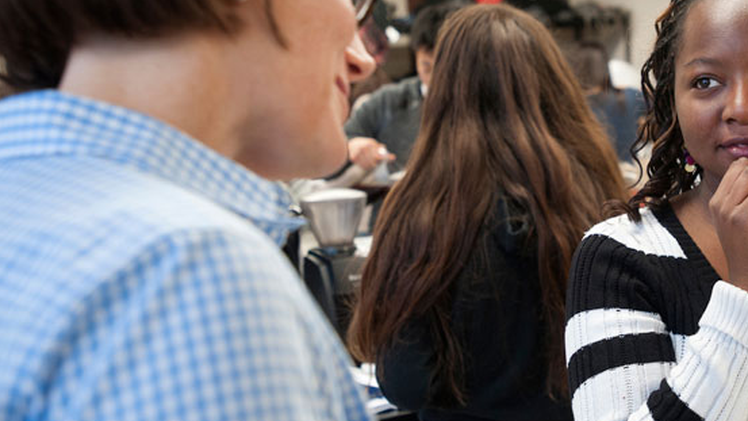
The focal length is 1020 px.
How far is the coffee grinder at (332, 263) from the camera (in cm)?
268.2
